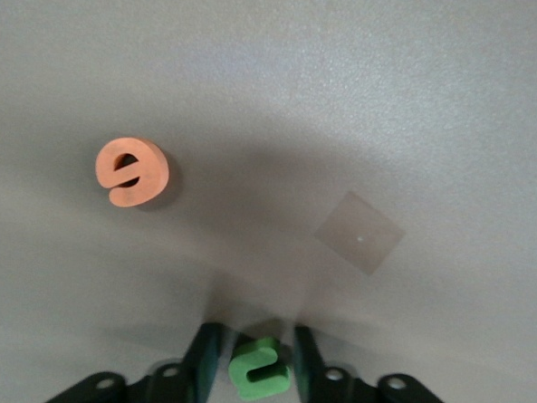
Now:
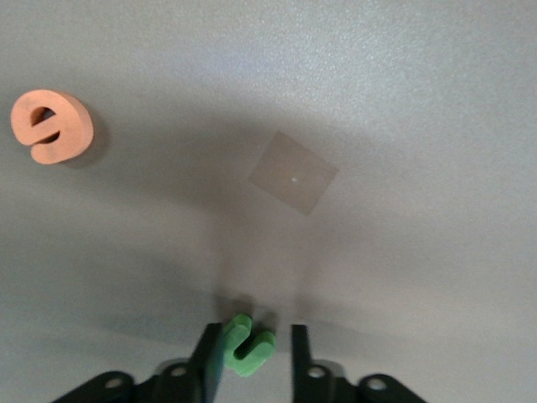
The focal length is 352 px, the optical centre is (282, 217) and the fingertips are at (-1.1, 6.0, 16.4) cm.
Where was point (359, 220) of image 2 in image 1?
[421, 284]
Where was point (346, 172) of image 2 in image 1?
[413, 235]
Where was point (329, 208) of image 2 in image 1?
[391, 270]
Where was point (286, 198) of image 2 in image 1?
[349, 257]
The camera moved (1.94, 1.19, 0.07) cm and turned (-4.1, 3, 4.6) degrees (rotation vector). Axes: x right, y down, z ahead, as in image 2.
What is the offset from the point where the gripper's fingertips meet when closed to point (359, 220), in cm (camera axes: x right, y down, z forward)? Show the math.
Same point in image 1: (421, 284)
Lens distortion: small
Corrected for the turn = (421, 284) rotated by (4.1, -3, -4.6) degrees = (403, 247)
Parallax in x = 403 - 359 = 44 px
Pixels from centre = 403 - 282 = 121 px
Depth = (focal length * move right - pixels from centre * move ahead) / parallax = (352 * 1.94 - 121 * 0.07) / 44 = (682.88 - 8.47) / 44 = 674.41 / 44 = 15.3 cm
Right of the camera = (x - centre x) * depth / focal length = (359 - 282) * 15.3 / 352 = 3.3 cm
Down from the camera = (y - centre y) * depth / focal length = (220 - 217) * 15.3 / 352 = 0.1 cm
From the fingertips = (right, down, depth) - fingertips = (3.3, 0.1, 15.3) - (-1.1, 6.0, 16.4) = (4.4, -5.9, -1.1) cm
Would closing now pinch that exact spot? no
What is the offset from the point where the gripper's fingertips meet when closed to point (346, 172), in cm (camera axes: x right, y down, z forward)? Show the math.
Same point in image 1: (413, 235)
Lens distortion: small
Corrected for the turn = (413, 235) rotated by (4.1, -3, -4.6) degrees = (392, 200)
Parallax in x = 392 - 346 = 46 px
Pixels from centre = 392 - 282 = 110 px
Depth = (focal length * move right - pixels from centre * move ahead) / parallax = (352 * 1.94 - 110 * 0.07) / 46 = (682.88 - 7.7) / 46 = 675.18 / 46 = 14.7 cm
Right of the camera = (x - centre x) * depth / focal length = (346 - 282) * 14.7 / 352 = 2.7 cm
Down from the camera = (y - centre y) * depth / focal length = (172 - 217) * 14.7 / 352 = -1.9 cm
From the fingertips = (right, down, depth) - fingertips = (2.7, -1.9, 14.7) - (-1.1, 6.0, 16.4) = (3.8, -7.9, -1.7) cm
Would closing now pinch that exact spot? no
